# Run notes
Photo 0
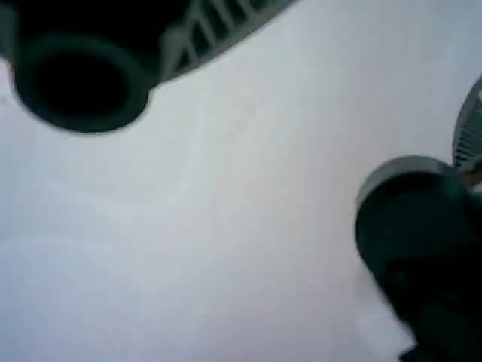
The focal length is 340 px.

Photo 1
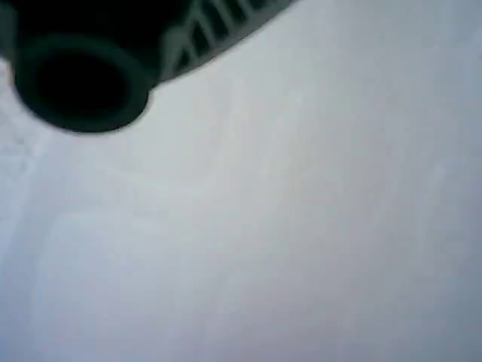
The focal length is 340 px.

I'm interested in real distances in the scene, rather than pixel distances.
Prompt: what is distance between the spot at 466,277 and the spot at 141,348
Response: about 287 millimeters

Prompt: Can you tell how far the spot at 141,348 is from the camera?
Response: about 284 millimeters

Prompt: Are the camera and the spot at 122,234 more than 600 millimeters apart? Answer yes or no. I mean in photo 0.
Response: no

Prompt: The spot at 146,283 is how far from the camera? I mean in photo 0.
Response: about 272 millimeters

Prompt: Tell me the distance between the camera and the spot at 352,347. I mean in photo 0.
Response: about 274 millimeters

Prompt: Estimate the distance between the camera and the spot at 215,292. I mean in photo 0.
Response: about 274 millimeters

